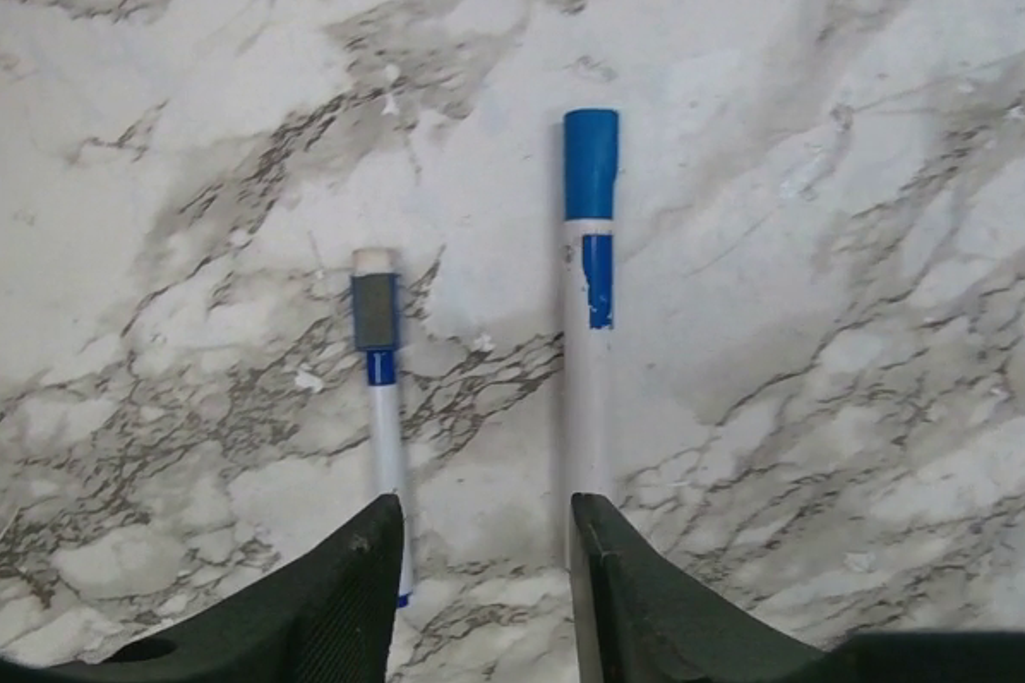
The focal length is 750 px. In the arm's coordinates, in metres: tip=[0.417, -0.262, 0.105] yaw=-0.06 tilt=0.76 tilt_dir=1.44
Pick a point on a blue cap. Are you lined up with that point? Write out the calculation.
Blue cap: pixel (588, 132)
Going straight down, the gripper lands at: (476, 443)
Error right in the image: about 0.031 m
Error up in the image: about 0.093 m
Image right, in the arm's axes = (cos(yaw), sin(yaw)) = (cos(-0.06), sin(-0.06)) = (0.998, -0.060)
Image up, in the arm's axes = (-sin(yaw), cos(yaw)) = (0.060, 0.998)
Move = error right * image right + error up * image up = 0.031 * (0.998, -0.060) + 0.093 * (0.060, 0.998) = (0.037, 0.091) m
New position = tip + move = (0.417, -0.262) + (0.037, 0.091) = (0.454, -0.171) m
Distance to move = sqrt(0.037^2 + 0.091^2) = 0.098 m
Lined up (within 0.02 m)? 0.098 >= 0.02, so no
